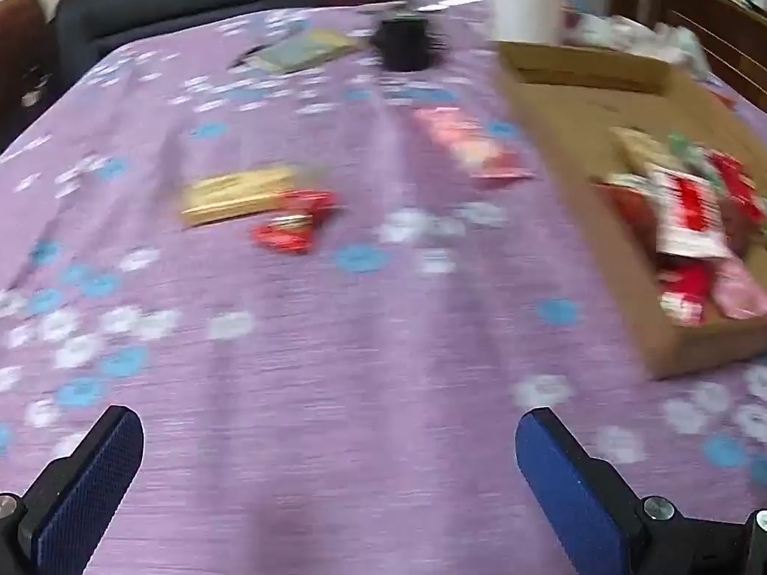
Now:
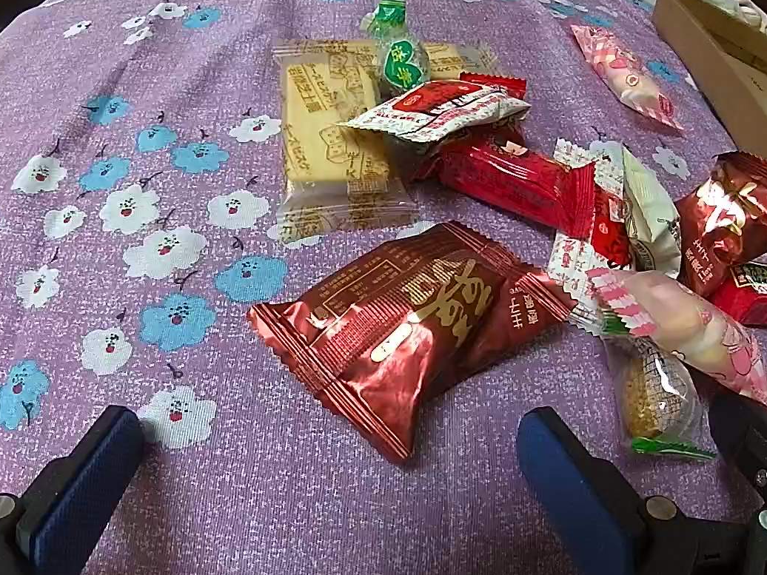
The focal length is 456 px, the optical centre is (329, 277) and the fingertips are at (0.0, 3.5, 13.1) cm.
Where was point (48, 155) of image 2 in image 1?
[8, 290]
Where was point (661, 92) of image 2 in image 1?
[495, 150]
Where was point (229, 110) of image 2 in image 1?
[123, 247]
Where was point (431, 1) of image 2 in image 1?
[284, 122]
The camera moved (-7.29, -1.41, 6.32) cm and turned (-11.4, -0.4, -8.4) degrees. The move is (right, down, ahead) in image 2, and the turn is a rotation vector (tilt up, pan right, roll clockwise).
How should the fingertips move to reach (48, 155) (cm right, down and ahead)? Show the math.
In image 1: (8, 290)
Lens distortion: too large to triangulate
Depth ≈ 17.2 cm
Right of the camera ≈ -12.7 cm
Down from the camera ≈ -5.5 cm
Offset = (right, down, depth) − fingertips = (-12.7, -5.5, 17.2) − (0.0, 3.5, 13.1) = (-12.7, -9.0, 4.1) cm
Between the fingers? no
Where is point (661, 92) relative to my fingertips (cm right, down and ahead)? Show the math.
In image 1: (495, 150)
Lens distortion: too large to triangulate
Depth ≈ 18.5 cm
Right of the camera ≈ 18.2 cm
Down from the camera ≈ -10.1 cm
Offset = (right, down, depth) − fingertips = (18.2, -10.1, 18.5) − (0.0, 3.5, 13.1) = (18.2, -13.6, 5.4) cm
Between the fingers? no
